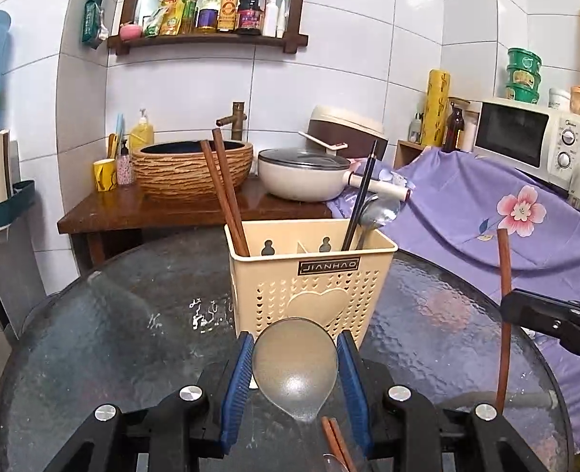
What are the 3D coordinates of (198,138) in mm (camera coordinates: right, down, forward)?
(-362, -391, 1083)

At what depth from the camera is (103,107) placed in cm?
89.9

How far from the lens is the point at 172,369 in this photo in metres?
0.28

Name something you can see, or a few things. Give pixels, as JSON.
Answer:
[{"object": "slippery translucent plastic ladle", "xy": [295, 367]}]

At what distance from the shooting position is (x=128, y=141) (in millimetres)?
955

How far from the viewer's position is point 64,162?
0.67m

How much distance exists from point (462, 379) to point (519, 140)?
0.87 meters

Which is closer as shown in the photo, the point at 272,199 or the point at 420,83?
the point at 272,199

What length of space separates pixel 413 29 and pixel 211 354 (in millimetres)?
1509

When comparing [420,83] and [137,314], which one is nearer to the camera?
[137,314]

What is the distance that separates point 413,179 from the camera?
955 millimetres

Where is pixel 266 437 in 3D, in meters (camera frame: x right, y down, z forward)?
(-0.023, 0.180, 0.219)

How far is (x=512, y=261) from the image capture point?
601 millimetres

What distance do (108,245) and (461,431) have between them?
2.975ft

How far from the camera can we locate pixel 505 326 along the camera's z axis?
0.14 metres

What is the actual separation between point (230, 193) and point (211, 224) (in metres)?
0.53

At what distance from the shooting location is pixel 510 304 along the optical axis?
126 mm

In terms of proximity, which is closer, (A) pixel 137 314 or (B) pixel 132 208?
(A) pixel 137 314
